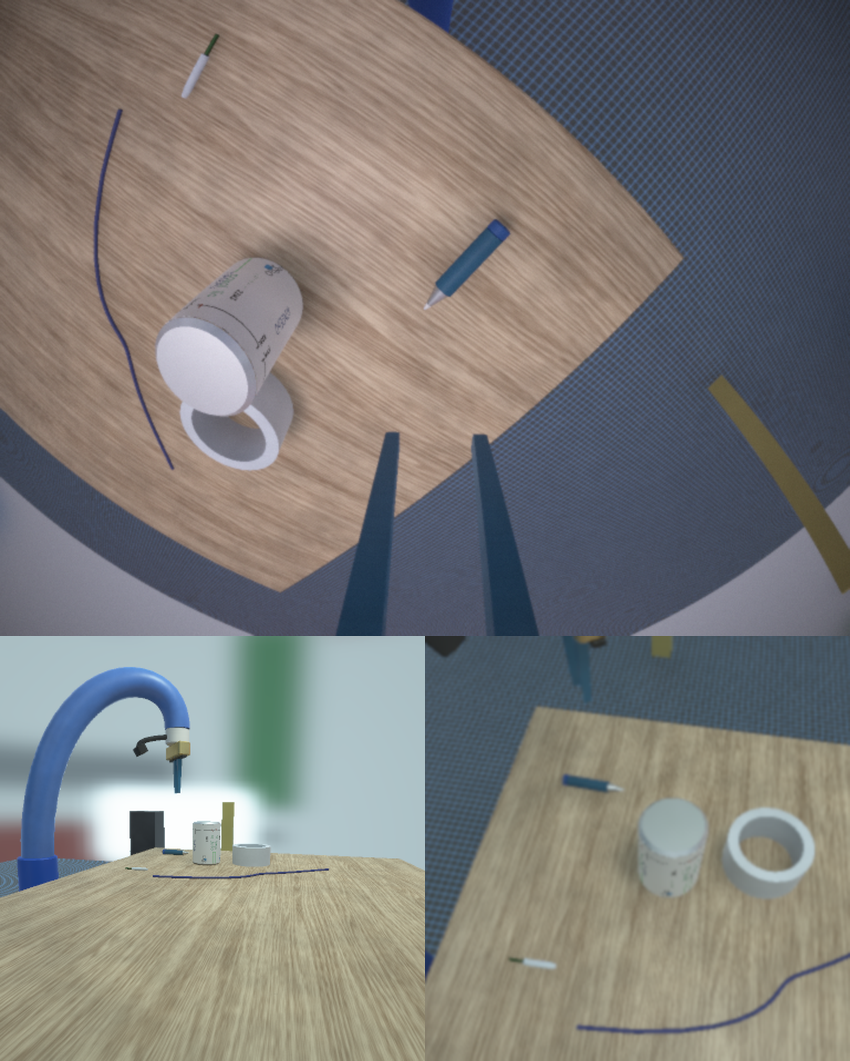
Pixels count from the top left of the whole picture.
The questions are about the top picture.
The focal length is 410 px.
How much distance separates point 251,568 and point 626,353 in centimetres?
134.8

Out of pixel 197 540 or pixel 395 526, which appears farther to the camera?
pixel 395 526

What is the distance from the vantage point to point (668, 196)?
1096 millimetres

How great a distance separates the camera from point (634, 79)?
3.077ft

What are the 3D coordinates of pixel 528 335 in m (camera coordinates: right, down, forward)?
(0.085, 0.015, 0.328)

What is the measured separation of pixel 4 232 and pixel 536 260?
0.58 metres

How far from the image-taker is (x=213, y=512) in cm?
47.5

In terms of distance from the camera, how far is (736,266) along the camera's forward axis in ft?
3.90

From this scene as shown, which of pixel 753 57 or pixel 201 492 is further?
pixel 753 57

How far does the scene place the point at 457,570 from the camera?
2103 mm

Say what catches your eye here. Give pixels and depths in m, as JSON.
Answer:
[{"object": "plug", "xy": [199, 68], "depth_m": 0.225}, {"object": "can", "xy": [229, 337], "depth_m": 0.211}, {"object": "marker", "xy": [469, 261], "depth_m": 0.284}]

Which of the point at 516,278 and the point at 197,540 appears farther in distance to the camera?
the point at 197,540

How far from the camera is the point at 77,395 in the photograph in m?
0.39

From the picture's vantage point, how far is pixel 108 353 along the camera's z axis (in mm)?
353

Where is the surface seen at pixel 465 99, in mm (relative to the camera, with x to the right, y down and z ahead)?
(27, -147, 245)

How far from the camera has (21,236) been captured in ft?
0.94

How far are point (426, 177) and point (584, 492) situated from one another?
190.7 centimetres

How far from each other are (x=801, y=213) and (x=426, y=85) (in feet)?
5.57
